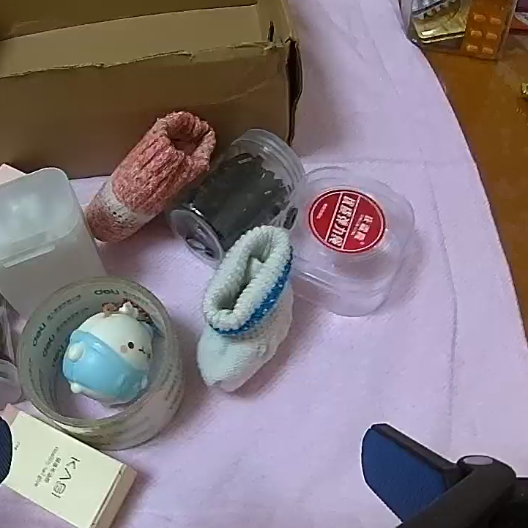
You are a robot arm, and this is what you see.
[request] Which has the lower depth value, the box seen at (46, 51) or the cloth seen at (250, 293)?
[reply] The cloth is nearer the lens.
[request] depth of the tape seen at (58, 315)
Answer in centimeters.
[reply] Looks like 29.7 cm.
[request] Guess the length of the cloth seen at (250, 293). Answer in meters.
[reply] I'd say 0.083 m.
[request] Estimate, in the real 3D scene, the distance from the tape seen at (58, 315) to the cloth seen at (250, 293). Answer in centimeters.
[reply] Roughly 10.9 cm.
